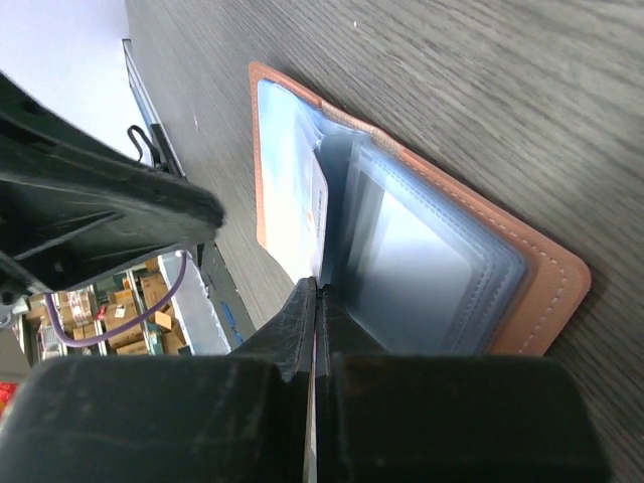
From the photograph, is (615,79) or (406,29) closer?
(615,79)

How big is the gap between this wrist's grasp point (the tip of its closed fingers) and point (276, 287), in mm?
106

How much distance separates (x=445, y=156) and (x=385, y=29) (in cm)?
4.1

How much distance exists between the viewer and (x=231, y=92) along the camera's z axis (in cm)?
23.4

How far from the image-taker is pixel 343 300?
0.484 feet

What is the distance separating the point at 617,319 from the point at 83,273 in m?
0.186

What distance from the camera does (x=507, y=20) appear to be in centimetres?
8.0

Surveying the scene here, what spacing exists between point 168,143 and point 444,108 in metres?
0.443

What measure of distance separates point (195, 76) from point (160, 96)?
6.92 inches

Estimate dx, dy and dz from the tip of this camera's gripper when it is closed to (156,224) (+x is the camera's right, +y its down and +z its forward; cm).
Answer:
(-6.3, -2.4, 0.6)

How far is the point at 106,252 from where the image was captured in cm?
16.9

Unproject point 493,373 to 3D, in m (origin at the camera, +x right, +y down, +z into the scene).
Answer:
(0.014, 0.011, 0.033)

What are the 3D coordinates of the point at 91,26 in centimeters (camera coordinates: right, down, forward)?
(-33.6, -31.0, 56.3)

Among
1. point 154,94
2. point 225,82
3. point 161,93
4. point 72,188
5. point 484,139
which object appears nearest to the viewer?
point 484,139

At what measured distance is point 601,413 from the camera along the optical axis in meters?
0.082

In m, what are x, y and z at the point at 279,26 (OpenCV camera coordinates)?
(-0.019, -0.090, 0.164)

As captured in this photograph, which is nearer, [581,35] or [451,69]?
[581,35]

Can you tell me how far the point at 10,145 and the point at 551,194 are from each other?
0.167m

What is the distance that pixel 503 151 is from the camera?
87 mm

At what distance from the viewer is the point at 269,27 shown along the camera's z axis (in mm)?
172

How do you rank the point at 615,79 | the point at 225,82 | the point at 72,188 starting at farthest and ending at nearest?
the point at 225,82 > the point at 72,188 > the point at 615,79

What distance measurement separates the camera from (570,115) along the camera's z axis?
0.241 ft

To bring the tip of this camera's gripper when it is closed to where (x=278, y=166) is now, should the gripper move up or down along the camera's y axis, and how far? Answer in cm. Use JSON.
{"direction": "up", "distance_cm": 5.2}

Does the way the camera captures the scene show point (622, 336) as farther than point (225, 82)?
No

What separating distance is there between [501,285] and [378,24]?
0.080 m

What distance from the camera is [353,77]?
0.422ft

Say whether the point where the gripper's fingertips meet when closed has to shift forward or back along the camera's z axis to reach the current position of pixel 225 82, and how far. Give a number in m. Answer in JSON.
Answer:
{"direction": "forward", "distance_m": 0.091}
